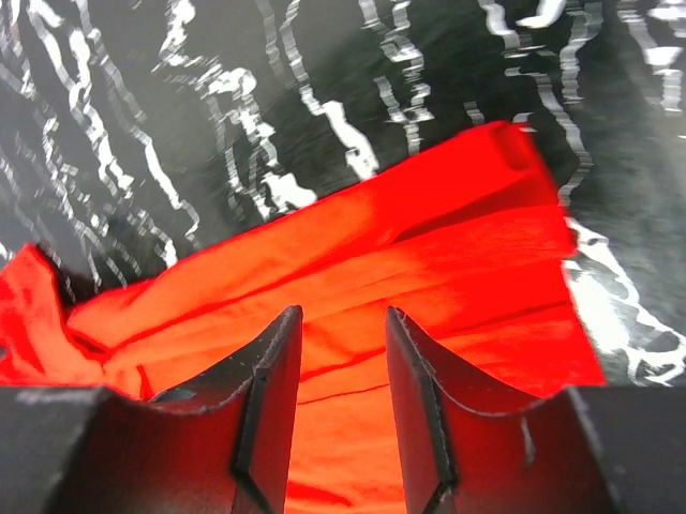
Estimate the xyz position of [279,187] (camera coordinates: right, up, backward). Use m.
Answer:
(-0.043, 0.046, -0.265)

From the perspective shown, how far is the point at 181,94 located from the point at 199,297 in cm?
14.1

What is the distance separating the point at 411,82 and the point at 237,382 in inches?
7.16

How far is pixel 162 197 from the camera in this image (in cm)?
30.8

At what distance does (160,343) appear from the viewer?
0.336 meters

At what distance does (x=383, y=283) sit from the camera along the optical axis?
244 millimetres

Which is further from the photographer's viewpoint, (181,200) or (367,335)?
(181,200)

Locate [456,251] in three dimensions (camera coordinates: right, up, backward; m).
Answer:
(0.054, 0.005, -0.210)

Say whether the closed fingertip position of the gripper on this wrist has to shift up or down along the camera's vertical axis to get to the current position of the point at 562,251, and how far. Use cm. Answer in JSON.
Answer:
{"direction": "up", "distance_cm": 2.4}

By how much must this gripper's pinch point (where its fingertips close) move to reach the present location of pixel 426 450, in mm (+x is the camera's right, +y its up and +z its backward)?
(16, -16, 72)

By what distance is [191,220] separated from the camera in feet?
0.995

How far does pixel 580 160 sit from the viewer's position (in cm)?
19.4

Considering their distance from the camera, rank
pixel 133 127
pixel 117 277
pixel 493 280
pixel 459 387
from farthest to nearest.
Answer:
pixel 117 277, pixel 133 127, pixel 493 280, pixel 459 387

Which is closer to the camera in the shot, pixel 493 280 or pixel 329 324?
pixel 493 280

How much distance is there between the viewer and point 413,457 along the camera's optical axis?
94 mm

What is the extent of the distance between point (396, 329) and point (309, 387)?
19.5 centimetres

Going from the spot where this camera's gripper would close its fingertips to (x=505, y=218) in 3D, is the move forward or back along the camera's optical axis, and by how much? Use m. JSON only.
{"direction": "forward", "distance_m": 0.039}

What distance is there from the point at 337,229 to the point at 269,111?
0.268ft

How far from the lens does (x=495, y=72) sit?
0.643ft

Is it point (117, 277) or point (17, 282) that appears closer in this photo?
point (117, 277)

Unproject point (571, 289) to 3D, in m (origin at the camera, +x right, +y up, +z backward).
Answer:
(0.115, -0.014, -0.214)

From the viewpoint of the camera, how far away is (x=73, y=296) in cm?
39.4

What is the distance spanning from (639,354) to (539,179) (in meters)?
0.107

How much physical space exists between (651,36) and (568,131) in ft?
0.146

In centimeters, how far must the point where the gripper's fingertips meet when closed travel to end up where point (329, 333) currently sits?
13.7

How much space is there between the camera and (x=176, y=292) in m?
0.313

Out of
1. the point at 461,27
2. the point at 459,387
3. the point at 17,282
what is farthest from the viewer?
the point at 17,282
